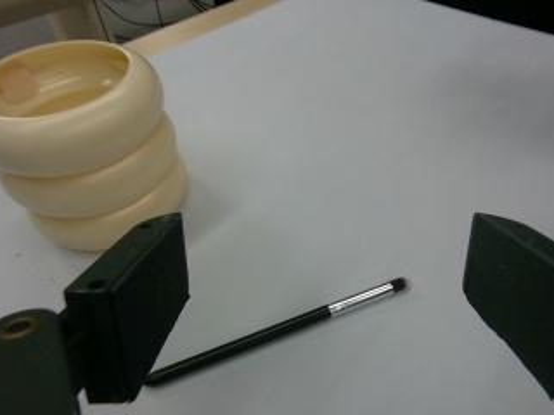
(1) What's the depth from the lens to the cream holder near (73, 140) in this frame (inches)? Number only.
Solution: 7.1
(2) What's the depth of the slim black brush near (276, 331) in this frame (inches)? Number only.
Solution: 7.9
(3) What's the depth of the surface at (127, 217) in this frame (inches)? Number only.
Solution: 8.9
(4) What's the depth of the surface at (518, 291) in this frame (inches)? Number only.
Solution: 3.1
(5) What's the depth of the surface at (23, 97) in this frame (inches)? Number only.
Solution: 9.3
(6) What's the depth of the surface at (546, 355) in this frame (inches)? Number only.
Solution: 2.8
